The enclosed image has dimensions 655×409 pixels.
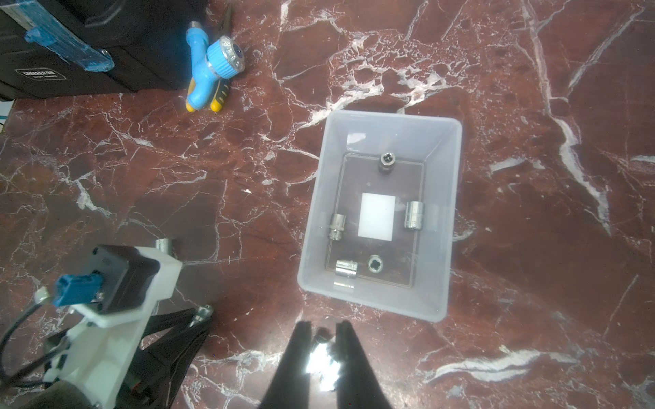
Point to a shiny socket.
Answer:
(320,358)

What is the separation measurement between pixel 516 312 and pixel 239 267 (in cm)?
28.2

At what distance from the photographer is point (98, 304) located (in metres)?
0.13

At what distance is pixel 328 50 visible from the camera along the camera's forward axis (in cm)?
30.2

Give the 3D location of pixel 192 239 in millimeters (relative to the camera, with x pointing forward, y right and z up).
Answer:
(286, -160, -43)

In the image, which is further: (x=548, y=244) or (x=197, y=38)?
(x=197, y=38)

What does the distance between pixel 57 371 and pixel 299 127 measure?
0.911 feet

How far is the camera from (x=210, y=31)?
344 millimetres

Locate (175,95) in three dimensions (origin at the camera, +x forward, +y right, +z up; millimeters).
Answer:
(334, -211, 144)

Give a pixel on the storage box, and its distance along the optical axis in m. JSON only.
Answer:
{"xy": [314, 212], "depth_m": 0.194}

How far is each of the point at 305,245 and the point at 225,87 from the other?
0.24 m

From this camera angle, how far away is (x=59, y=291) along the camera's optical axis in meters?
0.12

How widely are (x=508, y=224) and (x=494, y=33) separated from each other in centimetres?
20.7

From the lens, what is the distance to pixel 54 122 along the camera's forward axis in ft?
1.21

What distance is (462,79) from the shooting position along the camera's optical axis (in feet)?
0.86

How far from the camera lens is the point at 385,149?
0.806 ft

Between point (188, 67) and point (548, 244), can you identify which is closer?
point (548, 244)

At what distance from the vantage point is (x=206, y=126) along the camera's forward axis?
31.4 cm
